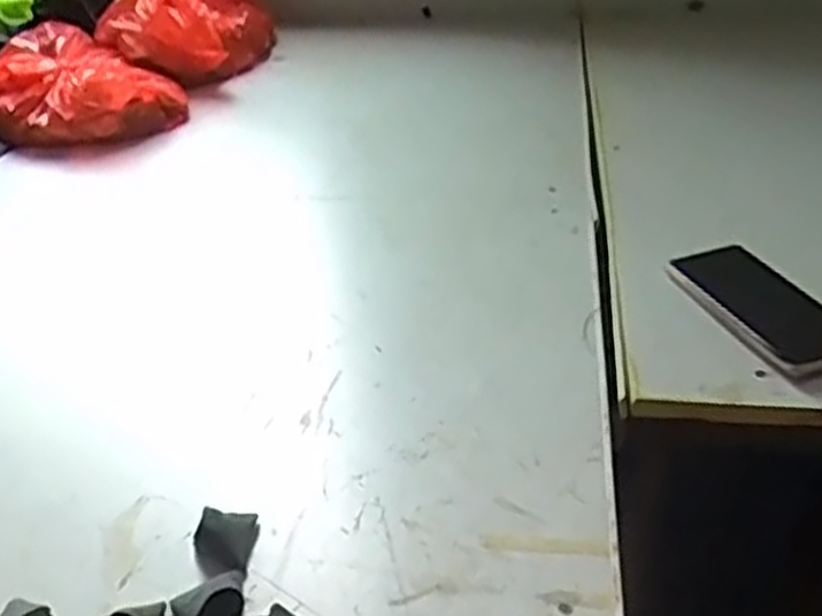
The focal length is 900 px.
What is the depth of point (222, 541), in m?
0.536
